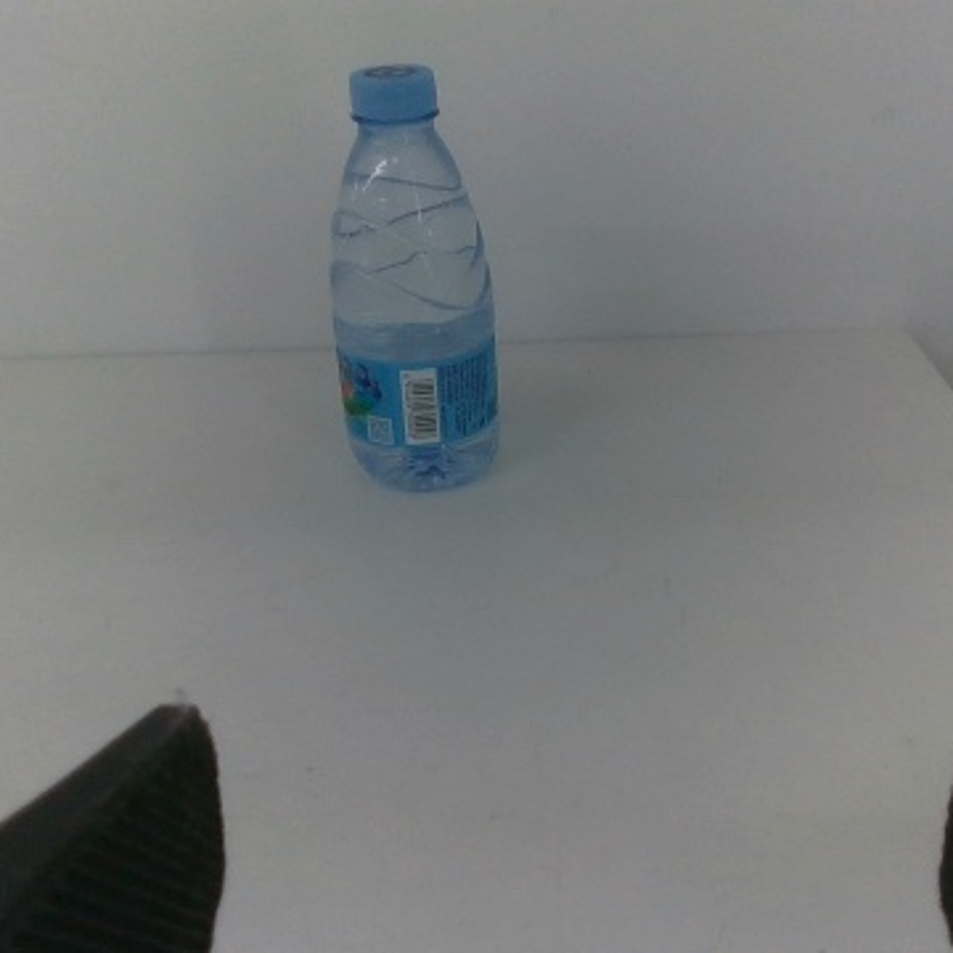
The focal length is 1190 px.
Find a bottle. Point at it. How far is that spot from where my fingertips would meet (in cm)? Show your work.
Where the fingertips would meet: at (578, 806), depth ≈ 11.9 cm
Bottle: at (411, 279), depth ≈ 46.2 cm
Forward = object depth - fingertip depth = 46.2 - 11.9 = 34.3 cm
Right of the fingertips ≈ -4.3 cm
Down from the fingertips ≈ -11.1 cm
Straight-line distance = √(forward² + right² + down²) = √(34.3² + (-4.3)² + (-11.1)²) = 36.3 cm
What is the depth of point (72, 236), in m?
0.607
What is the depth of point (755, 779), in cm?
35.1
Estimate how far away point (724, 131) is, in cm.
58.6
